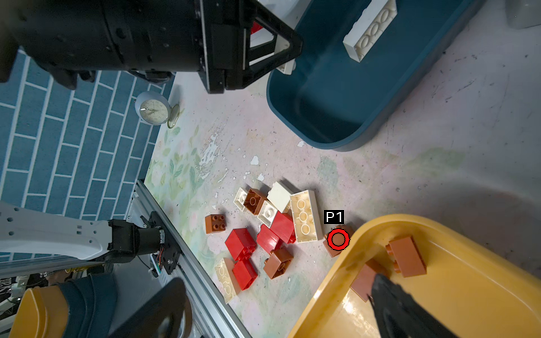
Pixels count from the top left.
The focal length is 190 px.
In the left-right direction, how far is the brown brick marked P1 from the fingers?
75 millimeters right, roughly.
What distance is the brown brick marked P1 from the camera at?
It's about 219 millimeters away.
